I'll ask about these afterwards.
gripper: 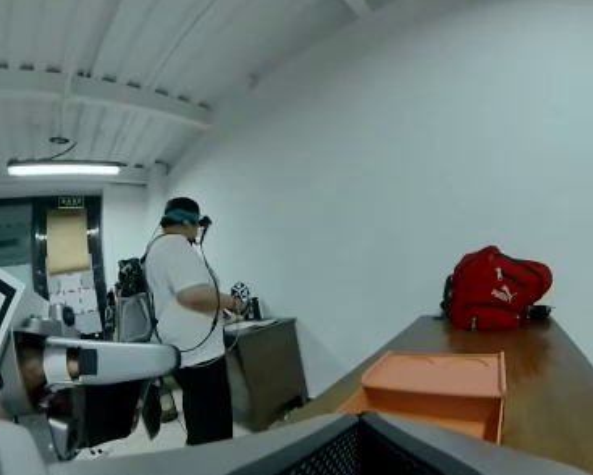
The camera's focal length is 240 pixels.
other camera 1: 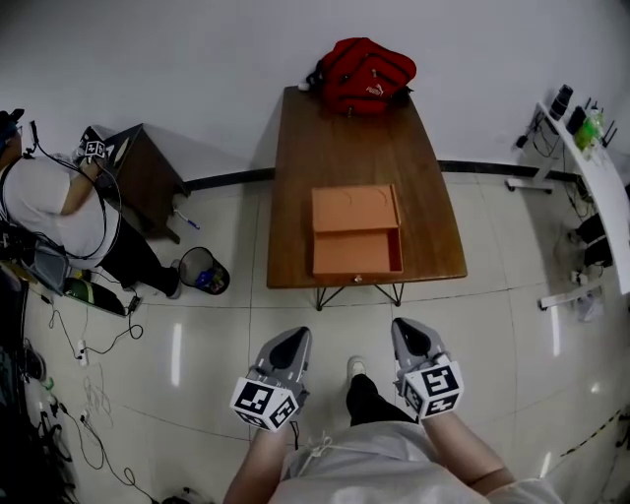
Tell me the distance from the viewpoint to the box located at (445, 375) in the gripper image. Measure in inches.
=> 11.9 inches
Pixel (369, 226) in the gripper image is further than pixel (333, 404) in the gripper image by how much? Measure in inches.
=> 34.4 inches
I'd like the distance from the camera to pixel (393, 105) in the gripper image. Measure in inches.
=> 48.4 inches
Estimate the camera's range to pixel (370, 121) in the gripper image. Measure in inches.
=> 51.8 inches
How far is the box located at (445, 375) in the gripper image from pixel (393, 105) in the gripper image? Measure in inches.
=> 53.1 inches
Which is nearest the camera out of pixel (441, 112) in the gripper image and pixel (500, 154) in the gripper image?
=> Pixel (500, 154) in the gripper image
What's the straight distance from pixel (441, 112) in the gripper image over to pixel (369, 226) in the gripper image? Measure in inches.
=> 27.3 inches
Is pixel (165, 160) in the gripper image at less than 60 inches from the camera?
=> No
